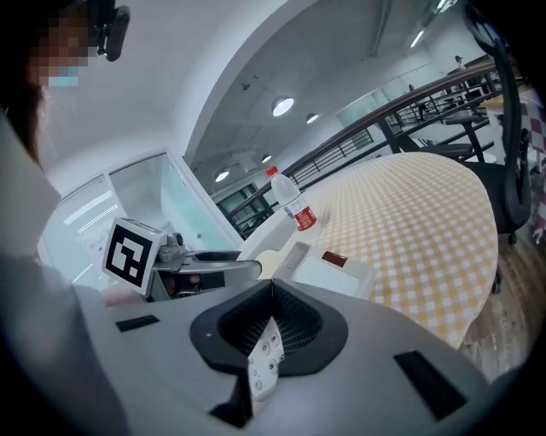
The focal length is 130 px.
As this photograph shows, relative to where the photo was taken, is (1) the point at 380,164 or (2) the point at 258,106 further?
(2) the point at 258,106

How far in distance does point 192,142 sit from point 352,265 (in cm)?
218.3

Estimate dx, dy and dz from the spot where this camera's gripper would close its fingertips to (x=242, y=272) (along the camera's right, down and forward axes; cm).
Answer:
(-2.8, 1.5, 4.1)

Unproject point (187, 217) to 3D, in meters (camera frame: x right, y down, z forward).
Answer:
(-1.550, 0.017, 2.121)

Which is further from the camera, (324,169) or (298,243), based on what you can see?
(324,169)

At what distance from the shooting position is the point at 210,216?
5.639ft

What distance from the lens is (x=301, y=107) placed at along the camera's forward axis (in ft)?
12.926

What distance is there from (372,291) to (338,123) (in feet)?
21.138

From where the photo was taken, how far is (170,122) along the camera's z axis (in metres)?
1.480

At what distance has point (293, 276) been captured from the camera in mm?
187

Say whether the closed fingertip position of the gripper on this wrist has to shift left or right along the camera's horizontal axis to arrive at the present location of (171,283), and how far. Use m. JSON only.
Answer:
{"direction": "left", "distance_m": 0.107}

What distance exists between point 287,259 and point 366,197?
12.72 inches

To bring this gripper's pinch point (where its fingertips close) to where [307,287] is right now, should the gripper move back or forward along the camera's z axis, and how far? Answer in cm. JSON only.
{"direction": "back", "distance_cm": 2.0}

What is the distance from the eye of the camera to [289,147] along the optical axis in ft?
19.300

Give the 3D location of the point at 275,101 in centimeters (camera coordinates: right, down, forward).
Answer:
(8.9, -224.6, 200.7)

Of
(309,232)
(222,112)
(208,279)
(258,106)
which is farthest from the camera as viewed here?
(258,106)

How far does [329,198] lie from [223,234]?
1.609m

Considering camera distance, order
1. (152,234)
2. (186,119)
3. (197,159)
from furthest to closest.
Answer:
(197,159), (186,119), (152,234)

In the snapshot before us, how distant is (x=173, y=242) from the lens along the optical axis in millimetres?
152

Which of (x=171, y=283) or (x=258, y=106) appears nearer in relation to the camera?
(x=171, y=283)

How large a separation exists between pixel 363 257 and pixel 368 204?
0.186 metres

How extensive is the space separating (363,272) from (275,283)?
91mm

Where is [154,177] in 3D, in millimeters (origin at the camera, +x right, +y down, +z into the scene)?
(-1828, -616, 1557)

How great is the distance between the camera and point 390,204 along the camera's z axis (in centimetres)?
24.2

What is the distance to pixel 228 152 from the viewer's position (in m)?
4.683

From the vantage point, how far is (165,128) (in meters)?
1.481

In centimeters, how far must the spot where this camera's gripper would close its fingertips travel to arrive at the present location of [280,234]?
9.3
